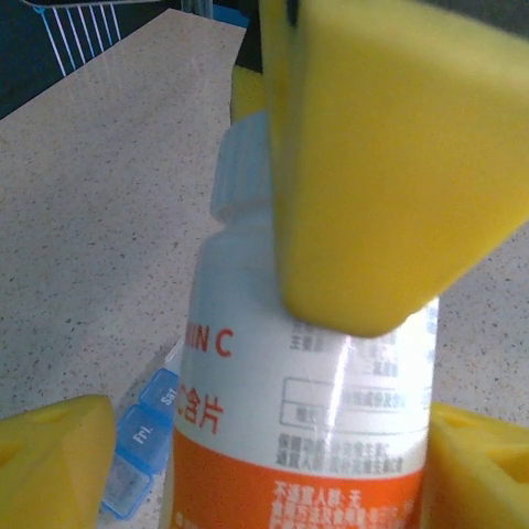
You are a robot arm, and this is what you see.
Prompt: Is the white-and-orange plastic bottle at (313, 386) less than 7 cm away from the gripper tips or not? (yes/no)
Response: yes

